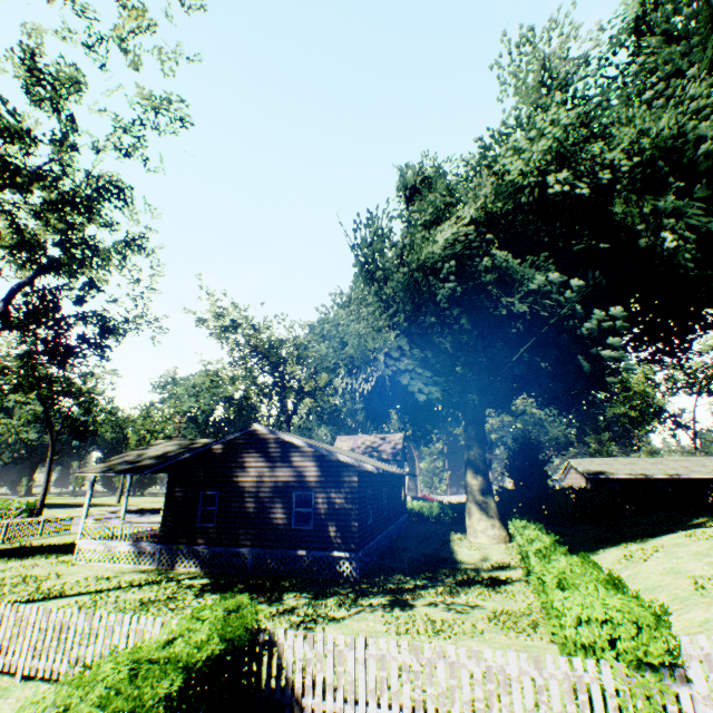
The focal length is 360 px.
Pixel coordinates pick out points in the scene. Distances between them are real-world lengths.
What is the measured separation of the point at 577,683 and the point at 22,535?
35406mm

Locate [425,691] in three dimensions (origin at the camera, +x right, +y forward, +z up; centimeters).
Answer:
(139, 721, -677)

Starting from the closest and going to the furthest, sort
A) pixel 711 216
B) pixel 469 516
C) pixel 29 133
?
pixel 29 133, pixel 711 216, pixel 469 516

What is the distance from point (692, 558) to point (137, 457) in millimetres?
26307

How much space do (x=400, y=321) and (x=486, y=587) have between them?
12745mm

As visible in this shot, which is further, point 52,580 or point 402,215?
point 402,215

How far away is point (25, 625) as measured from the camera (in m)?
7.96

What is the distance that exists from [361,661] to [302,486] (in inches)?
433

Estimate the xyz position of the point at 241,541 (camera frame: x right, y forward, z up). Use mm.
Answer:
(-5418, 16750, -8715)

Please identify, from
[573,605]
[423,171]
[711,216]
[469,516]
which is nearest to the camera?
[573,605]

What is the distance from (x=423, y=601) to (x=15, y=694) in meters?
10.9

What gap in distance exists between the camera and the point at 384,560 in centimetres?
1888

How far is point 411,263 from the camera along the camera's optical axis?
1588cm

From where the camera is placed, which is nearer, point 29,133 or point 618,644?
point 618,644

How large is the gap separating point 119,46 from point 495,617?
73.8 feet

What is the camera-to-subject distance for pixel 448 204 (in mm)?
21922

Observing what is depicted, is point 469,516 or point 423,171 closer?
point 469,516

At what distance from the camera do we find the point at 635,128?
65.5 feet

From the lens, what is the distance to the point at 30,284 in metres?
16.6

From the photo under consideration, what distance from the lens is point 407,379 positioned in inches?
777

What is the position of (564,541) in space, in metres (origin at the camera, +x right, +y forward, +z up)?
(13.59, 23.31, -12.13)

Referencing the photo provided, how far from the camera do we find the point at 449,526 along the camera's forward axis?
3278 cm

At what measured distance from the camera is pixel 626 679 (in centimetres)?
543
